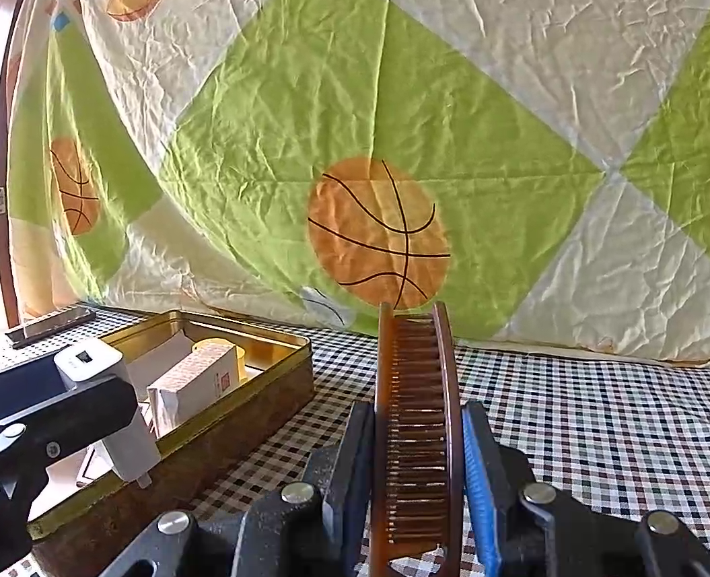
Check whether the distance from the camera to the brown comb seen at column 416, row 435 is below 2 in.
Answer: no
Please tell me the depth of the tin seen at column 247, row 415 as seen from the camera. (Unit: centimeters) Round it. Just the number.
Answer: 28
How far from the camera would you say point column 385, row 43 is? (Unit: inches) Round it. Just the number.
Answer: 15
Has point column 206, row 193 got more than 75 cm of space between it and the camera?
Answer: no
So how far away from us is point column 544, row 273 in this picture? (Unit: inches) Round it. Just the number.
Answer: 15
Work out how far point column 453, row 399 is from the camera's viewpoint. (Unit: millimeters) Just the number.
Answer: 113
